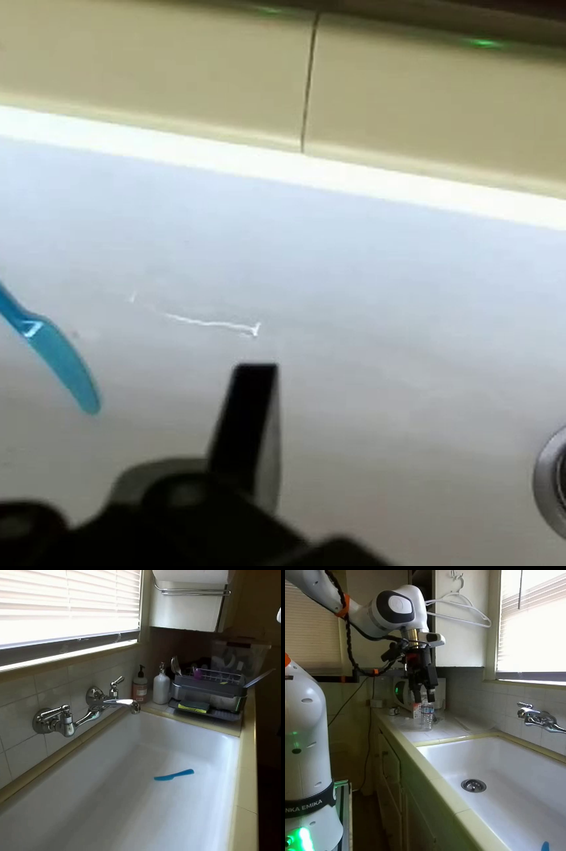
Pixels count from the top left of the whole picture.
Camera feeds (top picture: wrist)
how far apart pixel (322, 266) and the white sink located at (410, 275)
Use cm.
about 5.5 centimeters

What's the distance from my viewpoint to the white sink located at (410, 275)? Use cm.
about 58.4 centimeters

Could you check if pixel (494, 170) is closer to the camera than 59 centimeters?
yes

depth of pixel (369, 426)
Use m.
about 0.636 meters

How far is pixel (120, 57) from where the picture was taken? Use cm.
about 37.3 centimeters

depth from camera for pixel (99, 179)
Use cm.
about 60.3 centimeters

